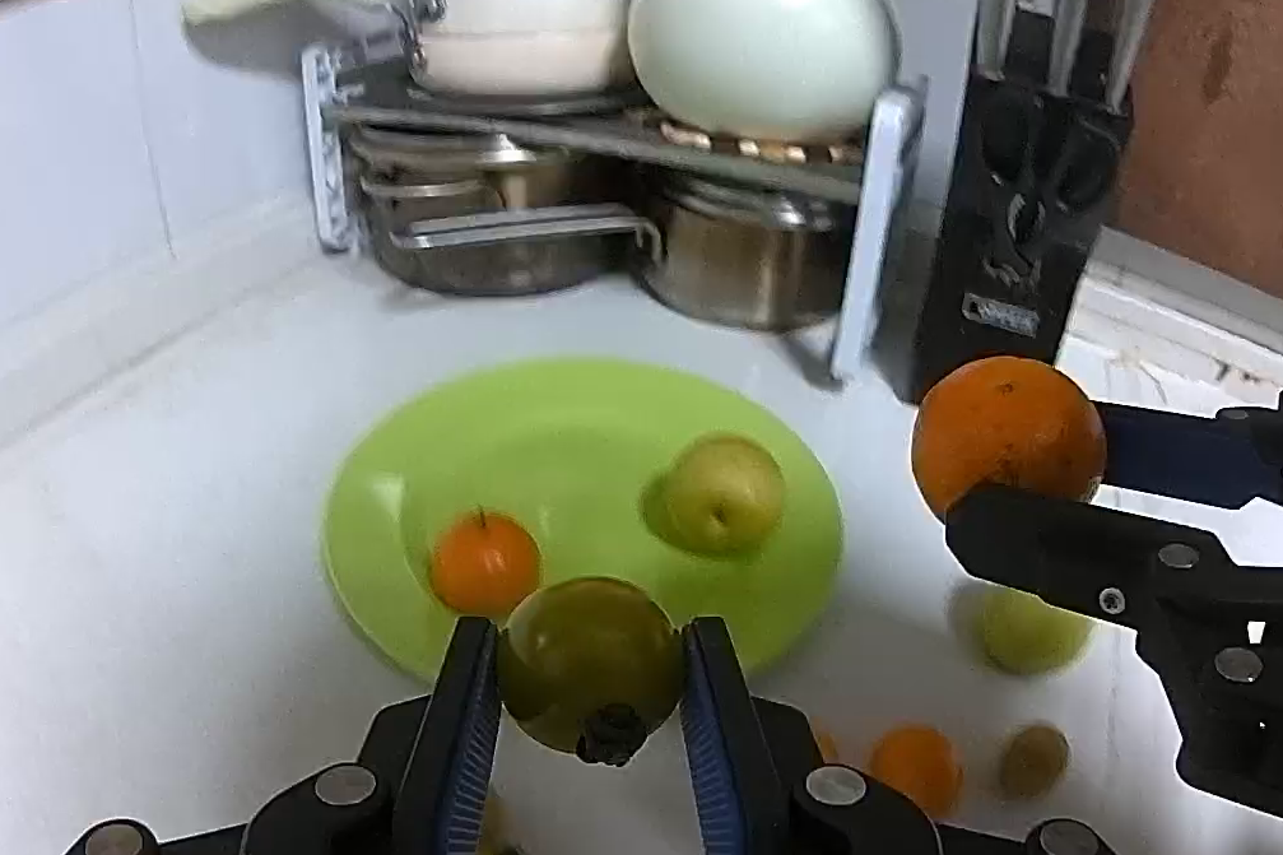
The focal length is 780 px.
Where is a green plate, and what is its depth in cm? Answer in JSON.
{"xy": [561, 427], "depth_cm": 39.7}
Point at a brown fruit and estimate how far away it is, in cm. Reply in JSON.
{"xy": [1036, 758], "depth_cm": 22.1}
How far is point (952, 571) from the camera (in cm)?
32.5
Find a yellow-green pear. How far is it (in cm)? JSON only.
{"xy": [724, 492], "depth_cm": 30.3}
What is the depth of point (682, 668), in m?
0.11
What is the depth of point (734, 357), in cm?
46.9
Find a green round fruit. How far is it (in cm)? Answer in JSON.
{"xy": [587, 655], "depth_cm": 10.6}
